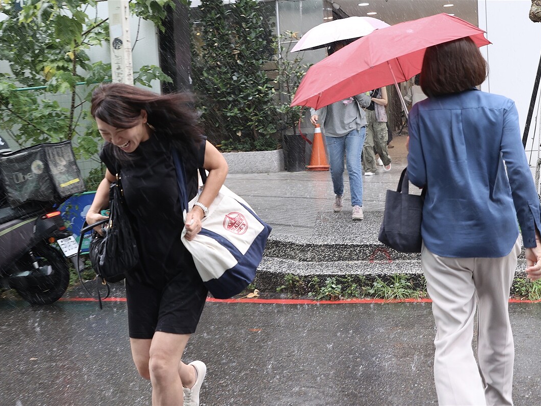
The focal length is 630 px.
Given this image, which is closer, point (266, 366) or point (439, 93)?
point (439, 93)

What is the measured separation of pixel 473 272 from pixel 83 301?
13.7ft

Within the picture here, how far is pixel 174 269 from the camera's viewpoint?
110 inches

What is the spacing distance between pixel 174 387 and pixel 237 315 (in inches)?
96.2

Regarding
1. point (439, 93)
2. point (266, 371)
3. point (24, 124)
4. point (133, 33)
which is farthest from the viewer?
point (133, 33)

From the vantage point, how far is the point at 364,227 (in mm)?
6705

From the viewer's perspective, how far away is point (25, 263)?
18.7 ft

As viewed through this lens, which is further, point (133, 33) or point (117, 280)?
point (133, 33)

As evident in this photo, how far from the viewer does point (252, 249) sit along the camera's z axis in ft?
9.54

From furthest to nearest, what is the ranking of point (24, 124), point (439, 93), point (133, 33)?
point (133, 33) > point (24, 124) > point (439, 93)

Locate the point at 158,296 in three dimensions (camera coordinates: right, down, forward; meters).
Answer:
(-0.51, 0.42, 2.86)

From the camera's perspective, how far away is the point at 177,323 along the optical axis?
2725 millimetres

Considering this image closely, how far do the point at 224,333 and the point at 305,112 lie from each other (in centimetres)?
809

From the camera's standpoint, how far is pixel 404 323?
15.4ft

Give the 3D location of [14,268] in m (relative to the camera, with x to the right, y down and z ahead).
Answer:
(-2.27, 0.58, 5.64)

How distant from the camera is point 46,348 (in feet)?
15.4

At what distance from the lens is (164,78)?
319 inches

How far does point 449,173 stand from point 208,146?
3.57 feet

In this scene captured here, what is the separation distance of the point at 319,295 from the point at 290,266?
1.80 ft

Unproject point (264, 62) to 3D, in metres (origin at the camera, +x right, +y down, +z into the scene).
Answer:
(-0.11, -2.64, 11.86)

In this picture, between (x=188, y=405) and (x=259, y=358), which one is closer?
(x=188, y=405)

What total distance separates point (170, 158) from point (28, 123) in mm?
4762

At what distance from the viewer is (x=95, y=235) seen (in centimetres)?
300
